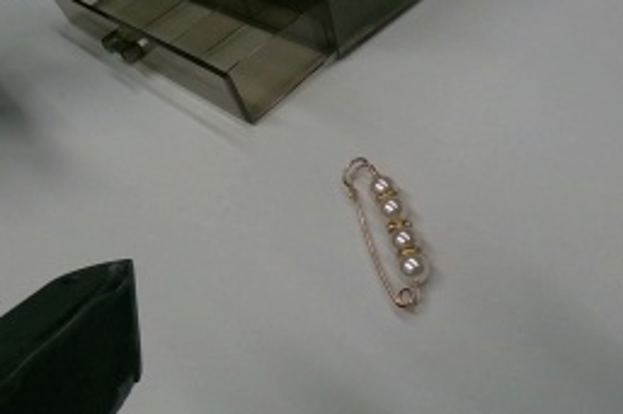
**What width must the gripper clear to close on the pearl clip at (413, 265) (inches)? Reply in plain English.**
To grasp the pearl clip at (413, 265), the gripper must open about 0.8 in.

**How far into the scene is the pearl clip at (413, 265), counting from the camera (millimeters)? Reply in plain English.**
The distance between the lens and the pearl clip at (413, 265) is 185 mm.

